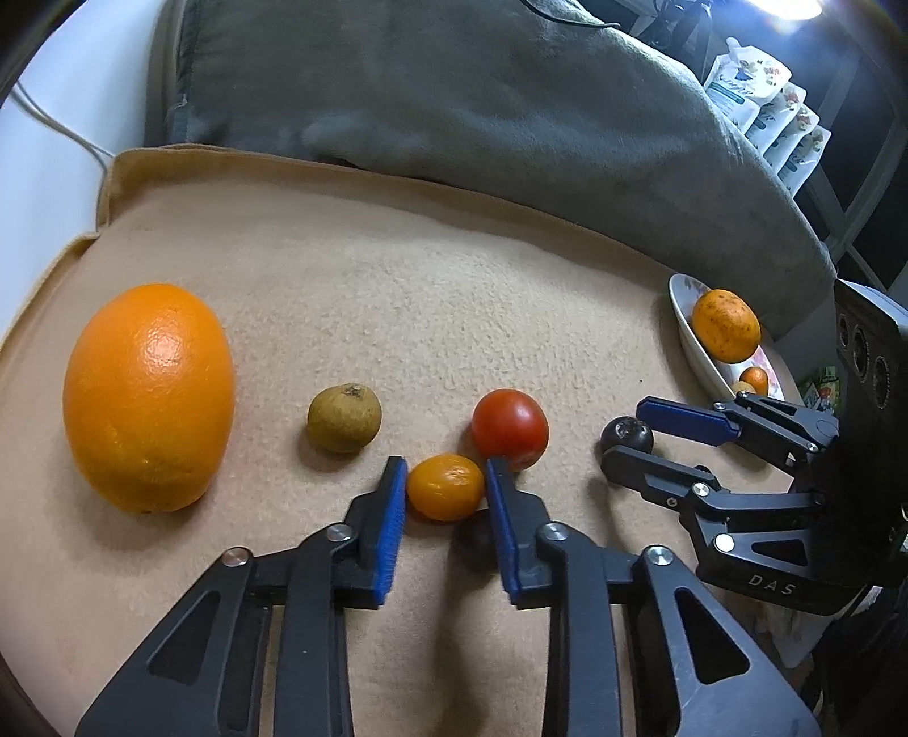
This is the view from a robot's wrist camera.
Input: The small orange fruit seen at 444,486 and the dark plum seen at 627,433: which is further from the camera?
a) the small orange fruit b) the dark plum
Output: b) the dark plum
Input: Is the breadth of the brown-green fruit seen at 345,418 smaller than 0.037 m?
a) Yes b) No
Output: a) Yes
Input: I'm wondering how far the red tomato seen at 510,429 is from the brown-green fruit seen at 345,418.
a) 0.08 m b) 0.04 m c) 0.03 m d) 0.06 m
Output: d) 0.06 m
Input: Which of the tan blanket seen at 397,295 or the big orange seen at 148,397 is the shorter distance from the camera?
a) the tan blanket b) the big orange
Output: b) the big orange
Input: Depth reading at the brown-green fruit seen at 345,418?
a) 0.38 m b) 0.21 m c) 0.72 m d) 0.11 m
Output: d) 0.11 m
